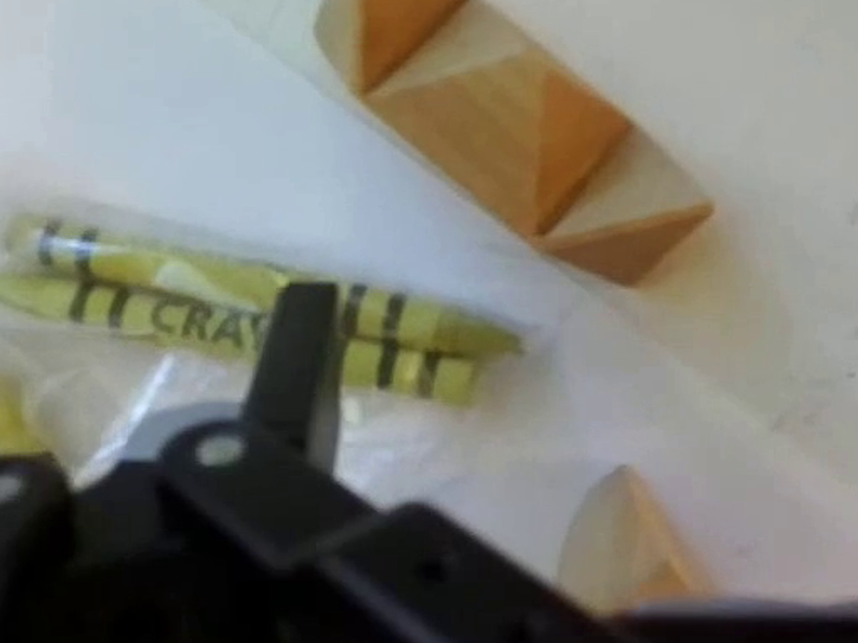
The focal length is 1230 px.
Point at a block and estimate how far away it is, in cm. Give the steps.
Pixel: (502, 118)
Edge pixels: (444, 175), (544, 53)
Span in pixels = sqrt((544 - 444)^2 + (175 - 53)^2) = 158 px
True span: about 2.2 cm
Distance = focal length * true span / span in pixels = 1230 * 2.2 / 158 = 17.1 cm
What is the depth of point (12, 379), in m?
0.213
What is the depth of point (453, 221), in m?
0.195
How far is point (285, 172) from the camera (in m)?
0.200
